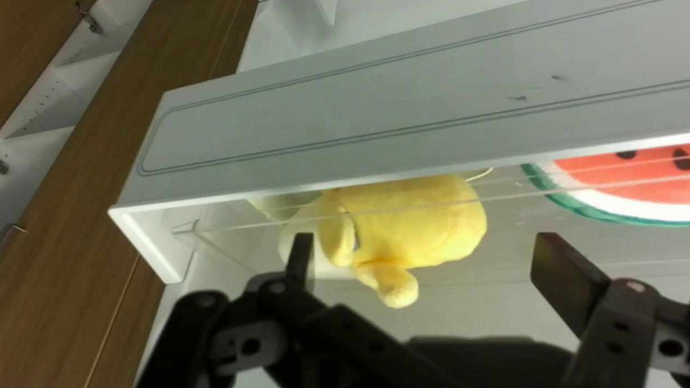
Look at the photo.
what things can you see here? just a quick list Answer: yellow plush toy, watermelon slice, clear-fronted compartment, wood-look panels, white shelves, black gripper
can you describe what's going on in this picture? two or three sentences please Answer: the camera looks at a white-framed, see-through compartment with a soft yellow toy and a watermelon-slice item inside. black gripper fingers show at the bottom of the view. wood-look panels and some white shelving are on the left.
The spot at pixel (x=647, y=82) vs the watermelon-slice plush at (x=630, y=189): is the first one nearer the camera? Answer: Yes.
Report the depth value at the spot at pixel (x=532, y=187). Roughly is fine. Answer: 20 centimetres.
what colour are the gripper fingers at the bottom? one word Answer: black
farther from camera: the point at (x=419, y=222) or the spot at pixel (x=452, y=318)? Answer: The spot at pixel (x=452, y=318).
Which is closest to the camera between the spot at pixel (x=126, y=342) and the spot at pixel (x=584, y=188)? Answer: The spot at pixel (x=584, y=188).
